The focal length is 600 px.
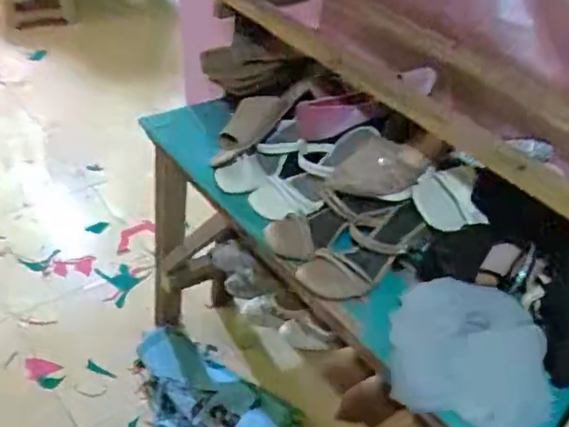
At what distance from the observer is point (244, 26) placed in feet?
3.320

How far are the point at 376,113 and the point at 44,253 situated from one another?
1101 millimetres

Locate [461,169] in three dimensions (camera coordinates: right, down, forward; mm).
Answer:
(250, -62, 861)

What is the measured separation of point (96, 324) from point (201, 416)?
38.6 centimetres

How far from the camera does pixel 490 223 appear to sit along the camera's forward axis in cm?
80.6

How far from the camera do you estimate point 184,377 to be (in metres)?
1.319

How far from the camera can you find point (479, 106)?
3.560ft

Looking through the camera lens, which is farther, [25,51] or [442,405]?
[25,51]

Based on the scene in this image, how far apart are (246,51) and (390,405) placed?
0.670m

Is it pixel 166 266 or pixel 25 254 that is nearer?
pixel 166 266

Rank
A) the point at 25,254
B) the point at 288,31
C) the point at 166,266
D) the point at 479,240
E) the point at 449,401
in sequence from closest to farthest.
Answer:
the point at 449,401 → the point at 479,240 → the point at 288,31 → the point at 166,266 → the point at 25,254

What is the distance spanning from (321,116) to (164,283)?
58.1cm

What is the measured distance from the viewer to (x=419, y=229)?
0.853 m

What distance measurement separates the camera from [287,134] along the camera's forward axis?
0.972 metres

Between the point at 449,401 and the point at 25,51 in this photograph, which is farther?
the point at 25,51

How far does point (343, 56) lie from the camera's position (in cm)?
94.4

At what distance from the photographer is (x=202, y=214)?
1.068 m

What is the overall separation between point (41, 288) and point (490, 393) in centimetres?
123.5

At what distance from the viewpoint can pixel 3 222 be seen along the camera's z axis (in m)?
1.659

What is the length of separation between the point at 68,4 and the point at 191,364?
5.626ft

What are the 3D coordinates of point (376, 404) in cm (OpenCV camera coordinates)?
(16.5, 34.0, 106.3)

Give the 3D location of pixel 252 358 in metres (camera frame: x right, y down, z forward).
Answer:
(-0.077, 0.351, 1.444)

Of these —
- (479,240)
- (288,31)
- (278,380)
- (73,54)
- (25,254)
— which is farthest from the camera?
(73,54)
